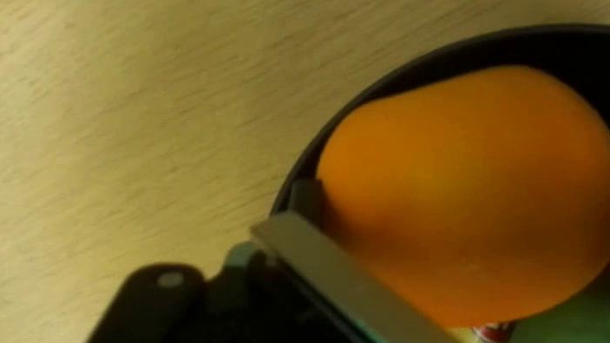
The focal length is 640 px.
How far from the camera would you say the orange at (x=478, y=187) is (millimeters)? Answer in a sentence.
From the lens, the orange at (x=478, y=187) is about 137 millimeters away.
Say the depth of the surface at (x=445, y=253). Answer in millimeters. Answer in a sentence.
As far as I can tell, the surface at (x=445, y=253) is 138 millimeters from the camera.
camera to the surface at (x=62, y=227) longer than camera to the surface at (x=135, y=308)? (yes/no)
Yes
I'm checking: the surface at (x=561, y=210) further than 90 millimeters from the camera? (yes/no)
Yes
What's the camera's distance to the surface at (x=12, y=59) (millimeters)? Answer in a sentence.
Looking through the camera, the surface at (x=12, y=59) is about 273 millimeters away.
